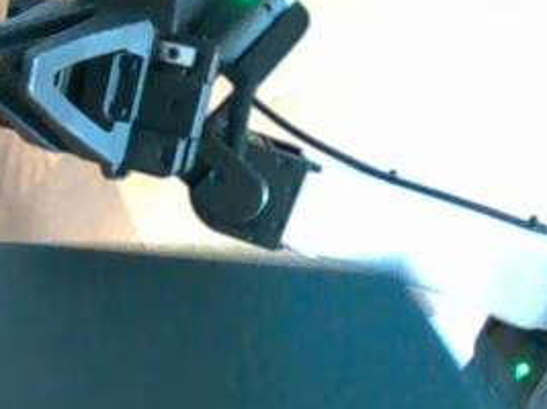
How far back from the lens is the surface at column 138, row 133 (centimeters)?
Its depth is about 31.0 cm.

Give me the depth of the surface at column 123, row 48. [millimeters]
About 282 mm.

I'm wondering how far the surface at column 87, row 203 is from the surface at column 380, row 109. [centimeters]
Approximately 43.4 cm.

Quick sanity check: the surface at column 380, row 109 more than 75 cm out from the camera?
yes

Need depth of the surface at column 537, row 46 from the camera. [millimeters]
Roughly 971 mm.

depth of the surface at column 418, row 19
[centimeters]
I'd say 94.4 cm.

